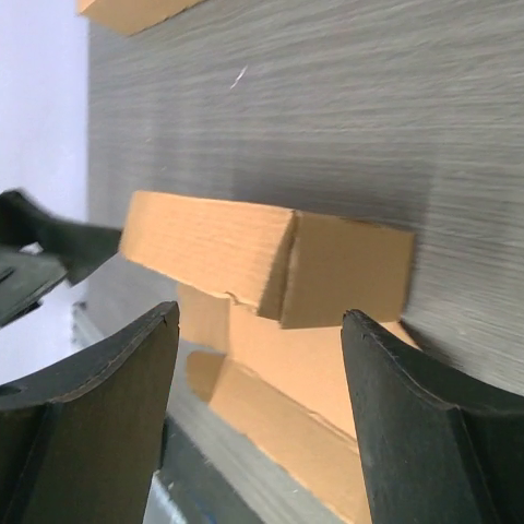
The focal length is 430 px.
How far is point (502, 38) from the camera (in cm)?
19.5
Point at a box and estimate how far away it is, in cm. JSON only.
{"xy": [273, 381], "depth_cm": 34.5}
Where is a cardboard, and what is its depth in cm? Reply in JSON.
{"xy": [300, 268], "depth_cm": 18.7}
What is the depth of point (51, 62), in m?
0.683
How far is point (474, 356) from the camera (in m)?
0.216
